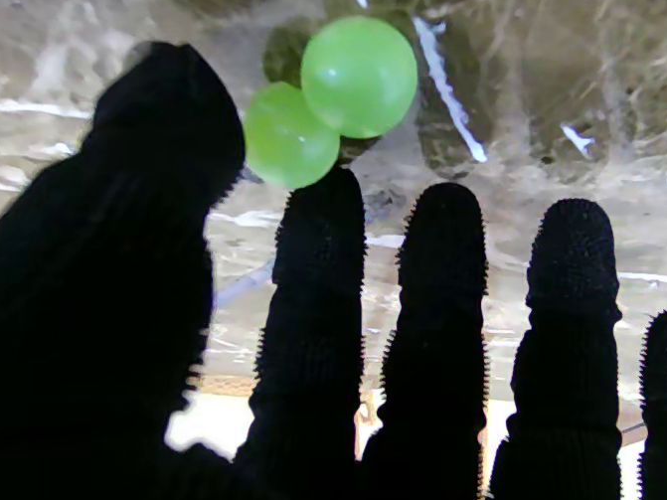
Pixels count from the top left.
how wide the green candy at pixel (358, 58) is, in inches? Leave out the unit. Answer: 0.7
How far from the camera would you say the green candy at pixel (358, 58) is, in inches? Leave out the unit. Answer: 3.3
